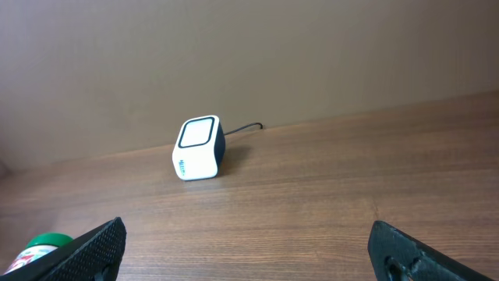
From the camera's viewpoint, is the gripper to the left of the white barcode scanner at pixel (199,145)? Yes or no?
no
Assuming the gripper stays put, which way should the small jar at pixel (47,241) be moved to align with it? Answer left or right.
right
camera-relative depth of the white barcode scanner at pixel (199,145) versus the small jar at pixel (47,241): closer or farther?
farther
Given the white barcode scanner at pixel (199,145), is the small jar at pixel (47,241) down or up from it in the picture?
down
